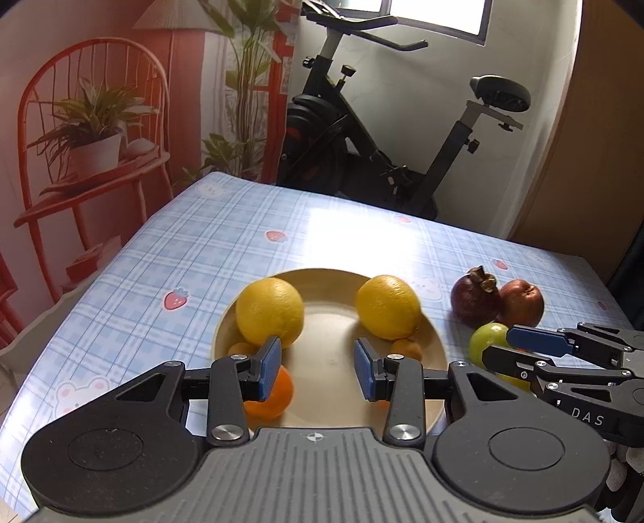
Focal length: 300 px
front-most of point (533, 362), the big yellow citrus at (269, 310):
point (533, 362)
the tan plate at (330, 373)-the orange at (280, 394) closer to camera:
orange
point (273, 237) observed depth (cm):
40
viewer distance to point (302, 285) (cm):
31
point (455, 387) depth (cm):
8
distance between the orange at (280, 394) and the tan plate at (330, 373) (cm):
6
